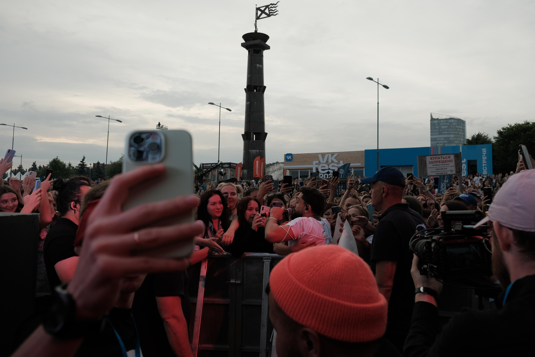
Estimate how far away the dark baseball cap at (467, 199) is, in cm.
420.0
